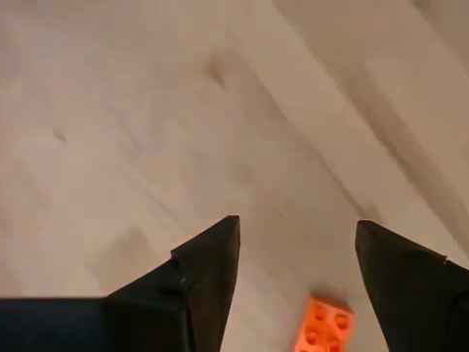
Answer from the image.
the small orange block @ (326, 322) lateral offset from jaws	1.0 in to the right
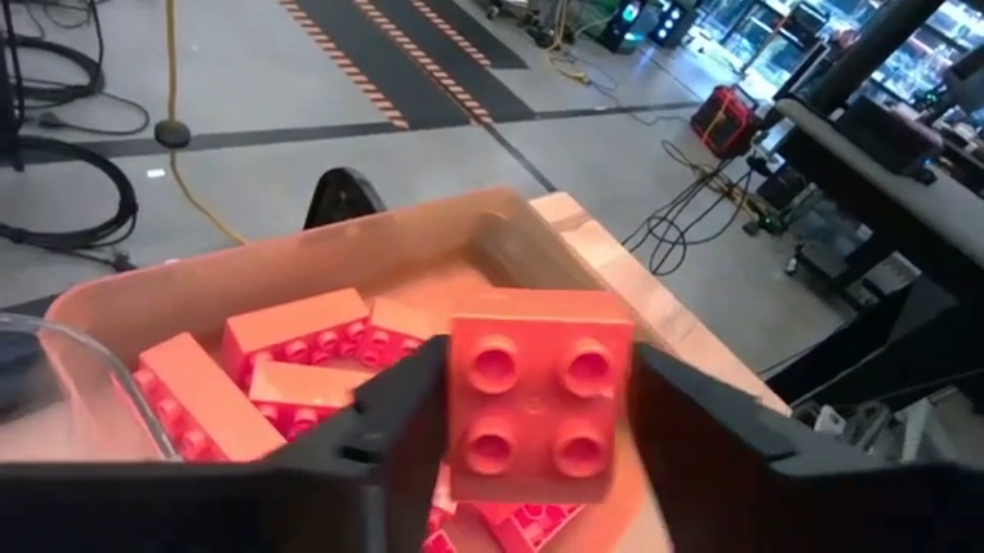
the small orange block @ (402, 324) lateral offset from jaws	2.3 in to the left
